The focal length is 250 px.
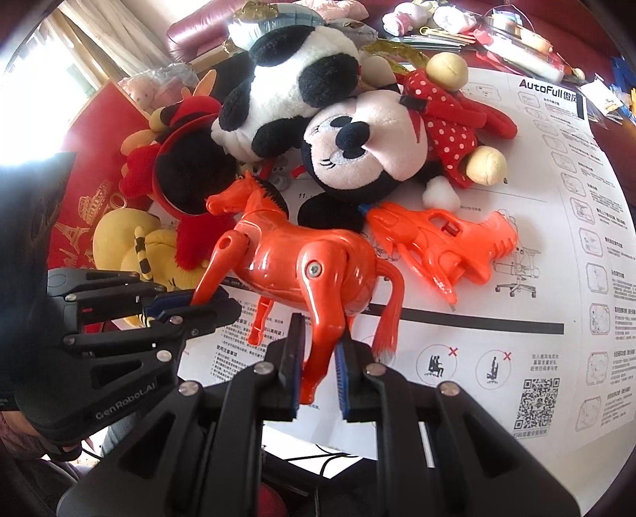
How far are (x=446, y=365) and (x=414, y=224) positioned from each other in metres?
0.107

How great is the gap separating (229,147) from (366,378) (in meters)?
0.227

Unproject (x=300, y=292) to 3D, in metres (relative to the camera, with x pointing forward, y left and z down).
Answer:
(0.116, 0.009, 0.015)

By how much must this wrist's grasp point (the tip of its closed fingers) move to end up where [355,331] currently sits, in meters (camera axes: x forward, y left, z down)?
(0.045, -0.025, 0.016)

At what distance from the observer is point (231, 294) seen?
22.1cm

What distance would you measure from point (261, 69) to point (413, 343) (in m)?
0.234

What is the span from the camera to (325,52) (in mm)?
122

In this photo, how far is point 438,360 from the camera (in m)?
0.146

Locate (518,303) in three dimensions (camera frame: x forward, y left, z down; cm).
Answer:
(14.1, -15.4, 3.3)

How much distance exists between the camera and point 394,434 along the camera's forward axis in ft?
0.160

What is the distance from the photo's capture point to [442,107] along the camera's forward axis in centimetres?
14.0

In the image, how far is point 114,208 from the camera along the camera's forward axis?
30.4 cm

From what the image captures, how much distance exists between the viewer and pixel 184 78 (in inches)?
26.26

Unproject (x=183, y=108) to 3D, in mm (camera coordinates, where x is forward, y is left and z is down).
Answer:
(231, 173, -192)

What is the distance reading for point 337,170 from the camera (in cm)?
17.1

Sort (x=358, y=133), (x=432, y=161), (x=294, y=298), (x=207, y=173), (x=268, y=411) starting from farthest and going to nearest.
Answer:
1. (x=207, y=173)
2. (x=432, y=161)
3. (x=358, y=133)
4. (x=294, y=298)
5. (x=268, y=411)

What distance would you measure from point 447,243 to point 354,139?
9.6cm

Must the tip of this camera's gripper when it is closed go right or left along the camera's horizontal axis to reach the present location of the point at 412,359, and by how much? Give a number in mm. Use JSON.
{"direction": "right", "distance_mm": 64}

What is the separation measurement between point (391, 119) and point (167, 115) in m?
0.285

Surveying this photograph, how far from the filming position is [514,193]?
0.578 feet

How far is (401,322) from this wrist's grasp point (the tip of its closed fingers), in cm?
6.9

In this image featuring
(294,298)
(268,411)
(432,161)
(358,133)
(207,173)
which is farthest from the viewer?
(207,173)

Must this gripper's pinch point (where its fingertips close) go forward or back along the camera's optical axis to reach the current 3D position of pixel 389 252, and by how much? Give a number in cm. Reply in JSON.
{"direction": "forward", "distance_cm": 4.8}

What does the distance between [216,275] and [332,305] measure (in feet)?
0.242

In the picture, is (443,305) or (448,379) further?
(443,305)

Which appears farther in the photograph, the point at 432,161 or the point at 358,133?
the point at 432,161

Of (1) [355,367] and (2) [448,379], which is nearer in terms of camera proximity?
(1) [355,367]
